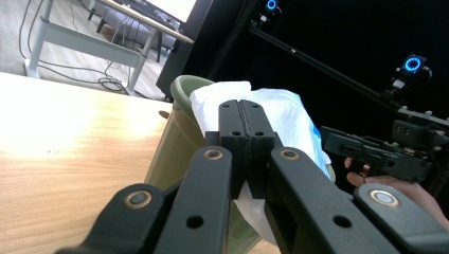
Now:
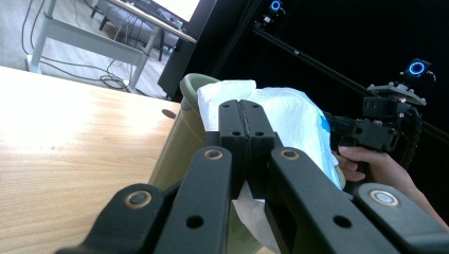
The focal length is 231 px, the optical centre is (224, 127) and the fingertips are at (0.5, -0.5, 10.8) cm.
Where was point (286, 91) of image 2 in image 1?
[281, 94]
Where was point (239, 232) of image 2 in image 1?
[234, 228]
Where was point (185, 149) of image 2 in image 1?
[176, 150]
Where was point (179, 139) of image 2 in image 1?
[171, 140]
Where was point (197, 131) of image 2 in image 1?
[187, 132]
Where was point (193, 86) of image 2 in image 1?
[183, 88]
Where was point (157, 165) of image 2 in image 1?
[151, 166]
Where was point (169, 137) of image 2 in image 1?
[162, 137]
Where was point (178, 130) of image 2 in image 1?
[170, 131]
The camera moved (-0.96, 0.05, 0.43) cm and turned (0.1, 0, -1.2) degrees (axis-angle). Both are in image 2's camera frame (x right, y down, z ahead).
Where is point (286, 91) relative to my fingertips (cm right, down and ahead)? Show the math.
Same point in image 1: (281, 94)
Lens distortion: too large to triangulate
Depth ≈ 17.3 cm
Right of the camera = (x - centre x) * depth / focal length = (286 - 224) * 17.3 / 231 = 4.6 cm
Down from the camera = (y - centre y) * depth / focal length = (91 - 127) * 17.3 / 231 = -2.7 cm
Offset = (right, down, depth) - fingertips = (4.6, -2.7, 17.3) - (0.5, -0.5, 10.8) = (4.1, -2.2, 6.5) cm
If I closed now, would that point be between the fingertips? no
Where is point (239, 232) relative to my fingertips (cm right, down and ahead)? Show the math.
Same point in image 1: (234, 228)
Lens distortion: small
With the camera's turn undone = (234, 228) rotated by (-0.1, 0, 1.2) degrees = (232, 229)
Shift in x = 232 - 239 = -7 px, too small to triangulate
Depth ≈ 22.5 cm
Right of the camera = (x - centre x) * depth / focal length = (239 - 224) * 22.5 / 231 = 1.5 cm
Down from the camera = (y - centre y) * depth / focal length = (232 - 127) * 22.5 / 231 = 10.2 cm
Offset = (right, down, depth) - fingertips = (1.5, 10.2, 22.5) - (0.5, -0.5, 10.8) = (1.0, 10.7, 11.7) cm
If I closed now, would that point be between the fingertips? no
